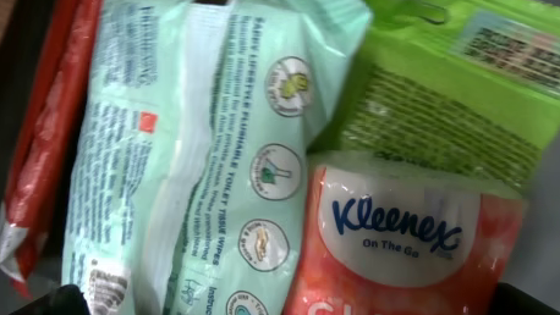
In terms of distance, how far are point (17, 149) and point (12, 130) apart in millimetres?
18

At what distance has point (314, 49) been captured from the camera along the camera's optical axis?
10.1cm

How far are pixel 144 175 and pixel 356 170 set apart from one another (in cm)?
5.6

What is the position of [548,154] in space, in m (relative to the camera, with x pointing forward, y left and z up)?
(0.132, -0.091, 0.001)

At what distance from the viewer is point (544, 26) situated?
0.113 metres

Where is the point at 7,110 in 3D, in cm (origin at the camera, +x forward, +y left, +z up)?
(14.7, 10.0, 1.7)

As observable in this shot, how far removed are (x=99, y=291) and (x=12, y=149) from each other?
0.075 meters

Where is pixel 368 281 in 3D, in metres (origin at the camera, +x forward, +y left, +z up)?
(0.090, -0.020, -0.028)

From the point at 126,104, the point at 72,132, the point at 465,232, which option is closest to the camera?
the point at 465,232

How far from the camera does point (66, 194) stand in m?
0.146

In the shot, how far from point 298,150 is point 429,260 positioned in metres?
0.039

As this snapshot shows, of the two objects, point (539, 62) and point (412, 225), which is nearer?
point (412, 225)

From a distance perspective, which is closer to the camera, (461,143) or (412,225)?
(412,225)

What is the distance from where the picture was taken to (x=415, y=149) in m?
0.121

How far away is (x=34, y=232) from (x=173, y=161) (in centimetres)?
7.5

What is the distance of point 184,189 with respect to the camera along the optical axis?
0.335 ft

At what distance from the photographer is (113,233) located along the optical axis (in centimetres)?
11.1

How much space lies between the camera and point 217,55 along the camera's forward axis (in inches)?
3.84

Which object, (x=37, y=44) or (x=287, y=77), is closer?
(x=287, y=77)

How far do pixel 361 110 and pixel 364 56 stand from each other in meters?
0.016

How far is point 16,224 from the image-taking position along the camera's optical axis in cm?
13.6

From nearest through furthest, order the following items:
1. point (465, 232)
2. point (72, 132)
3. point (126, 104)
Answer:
point (465, 232) → point (126, 104) → point (72, 132)

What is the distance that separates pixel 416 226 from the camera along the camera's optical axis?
8.7cm
